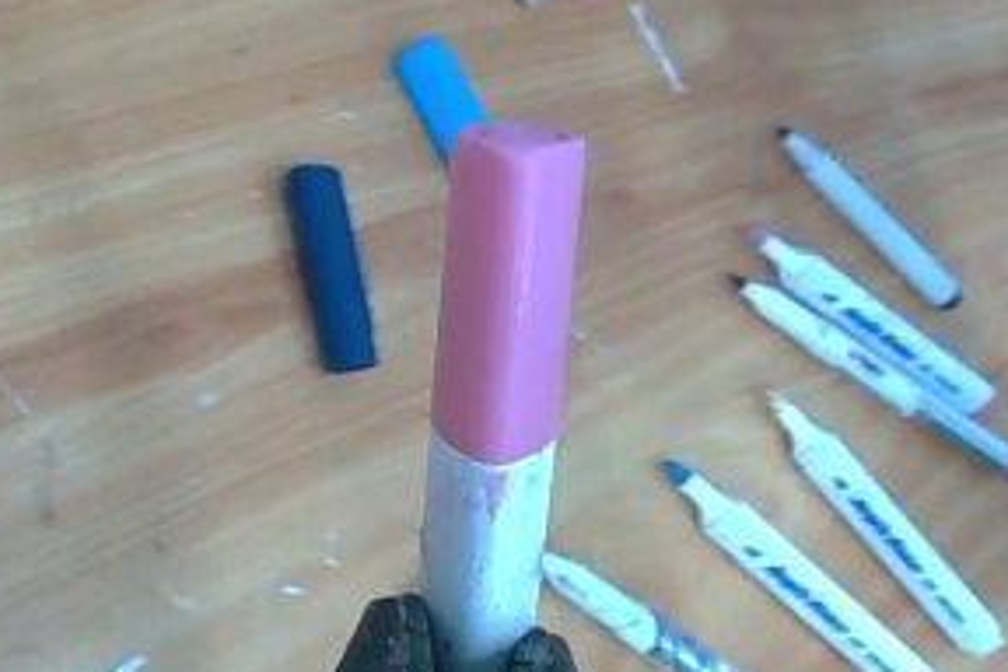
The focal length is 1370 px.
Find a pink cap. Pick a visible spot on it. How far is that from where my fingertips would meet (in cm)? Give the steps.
Where the fingertips would meet: pixel (473, 652), depth ≈ 14.9 cm
Pink cap: pixel (516, 173), depth ≈ 11.8 cm
Ahead = object depth − fingertip depth = 11.8 − 14.9 = -3.1 cm
Right of the fingertips ≈ 0.4 cm
Down from the fingertips ≈ -4.5 cm
Straight-line distance = √(ahead² + right² + down²) = √((-3.1)² + 0.4² + (-4.5)²) = 5.5 cm
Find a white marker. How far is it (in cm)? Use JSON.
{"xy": [834, 470], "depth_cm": 36.8}
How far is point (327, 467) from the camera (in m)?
0.278
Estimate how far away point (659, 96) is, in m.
0.361
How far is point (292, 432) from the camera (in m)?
0.274
